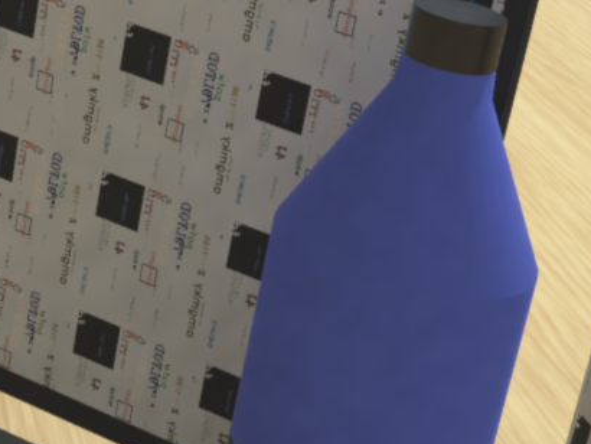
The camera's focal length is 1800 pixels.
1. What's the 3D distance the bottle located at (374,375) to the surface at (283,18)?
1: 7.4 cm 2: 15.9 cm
2
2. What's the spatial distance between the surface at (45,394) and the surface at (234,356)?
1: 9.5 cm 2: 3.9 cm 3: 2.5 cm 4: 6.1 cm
1
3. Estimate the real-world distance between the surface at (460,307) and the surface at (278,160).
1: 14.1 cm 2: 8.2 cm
1
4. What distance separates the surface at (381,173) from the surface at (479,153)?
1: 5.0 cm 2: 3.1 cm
2
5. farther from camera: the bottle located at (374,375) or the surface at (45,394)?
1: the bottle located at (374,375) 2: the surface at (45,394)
2
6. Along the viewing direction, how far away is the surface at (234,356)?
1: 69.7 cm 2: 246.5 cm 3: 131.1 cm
1
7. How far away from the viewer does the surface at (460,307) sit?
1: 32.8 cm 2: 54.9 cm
2
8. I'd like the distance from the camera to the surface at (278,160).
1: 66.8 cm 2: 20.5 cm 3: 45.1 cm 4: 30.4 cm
1
